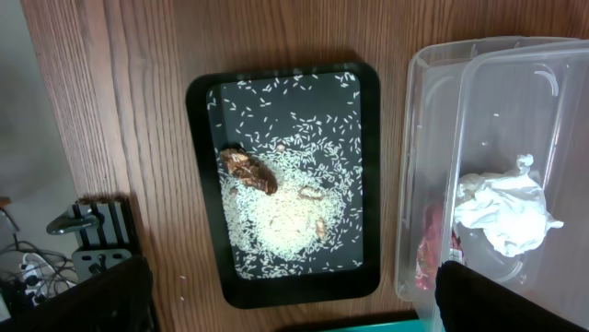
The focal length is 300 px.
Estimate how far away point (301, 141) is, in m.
0.334
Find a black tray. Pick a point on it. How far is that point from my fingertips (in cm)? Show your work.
Where the fingertips would meet: at (293, 272), depth ≈ 9.5 cm
Black tray: at (348, 282), depth ≈ 39.4 cm
Ahead = object depth − fingertip depth = 39.4 − 9.5 = 29.9 cm
Right of the fingertips ≈ 7.0 cm
Down from the fingertips ≈ 11.9 cm
Straight-line distance = √(ahead² + right² + down²) = √(29.9² + 7.0² + 11.9²) = 32.9 cm
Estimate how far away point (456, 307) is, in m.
0.085
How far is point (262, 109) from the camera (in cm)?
32.1
